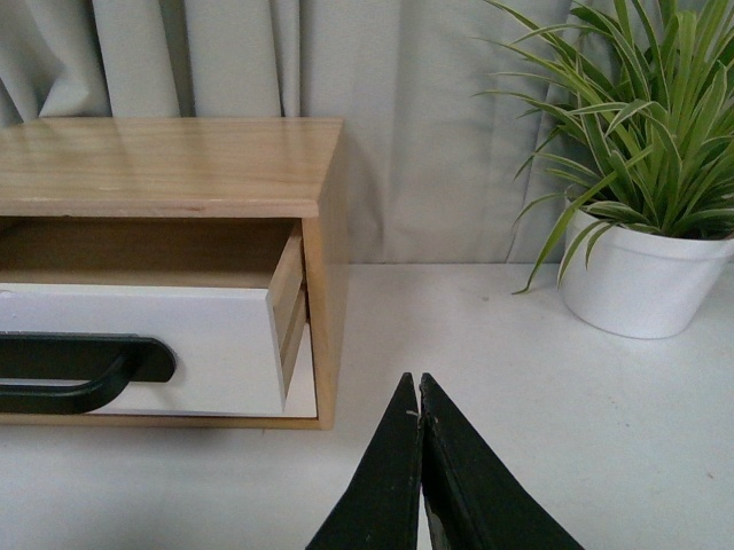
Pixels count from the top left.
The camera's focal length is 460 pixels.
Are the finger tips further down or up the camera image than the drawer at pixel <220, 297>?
down
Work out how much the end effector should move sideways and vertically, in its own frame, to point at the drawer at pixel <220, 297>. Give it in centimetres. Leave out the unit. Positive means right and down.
(-7.7, 4.4)
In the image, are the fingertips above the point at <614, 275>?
no
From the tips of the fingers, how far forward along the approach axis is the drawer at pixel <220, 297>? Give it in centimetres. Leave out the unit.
10.5
